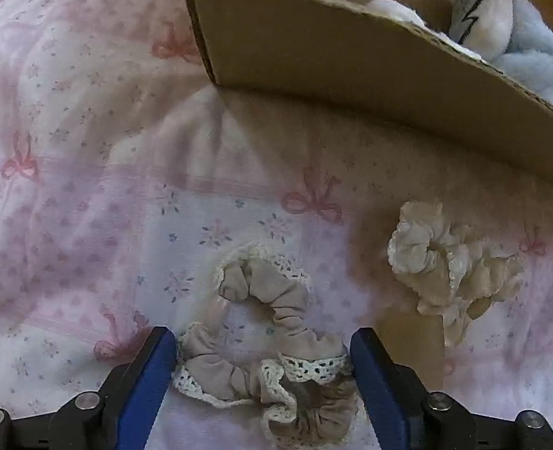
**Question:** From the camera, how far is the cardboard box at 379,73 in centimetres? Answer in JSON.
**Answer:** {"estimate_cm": 8.6}

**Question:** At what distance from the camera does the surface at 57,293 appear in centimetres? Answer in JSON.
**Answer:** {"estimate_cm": 10.4}

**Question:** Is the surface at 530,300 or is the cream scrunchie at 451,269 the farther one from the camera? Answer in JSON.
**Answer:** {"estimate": "surface at 530,300"}

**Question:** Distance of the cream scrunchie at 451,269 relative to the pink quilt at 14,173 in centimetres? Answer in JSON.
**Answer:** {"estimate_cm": 17.1}

